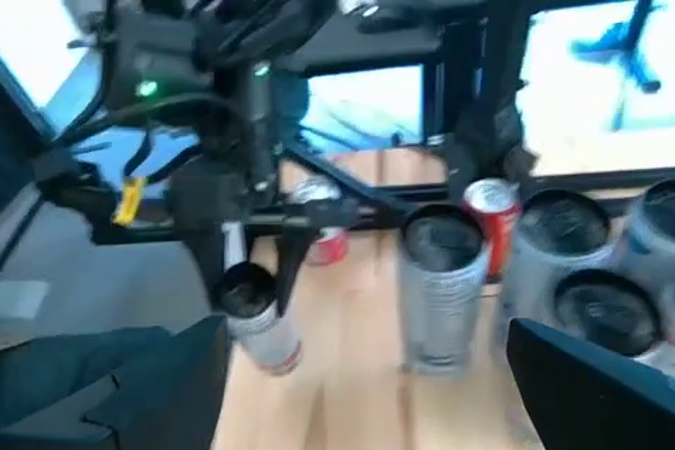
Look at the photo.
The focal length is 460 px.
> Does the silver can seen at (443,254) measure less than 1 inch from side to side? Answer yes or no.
no
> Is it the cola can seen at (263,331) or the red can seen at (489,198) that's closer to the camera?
the cola can
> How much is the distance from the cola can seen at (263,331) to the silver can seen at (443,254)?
7.0 inches
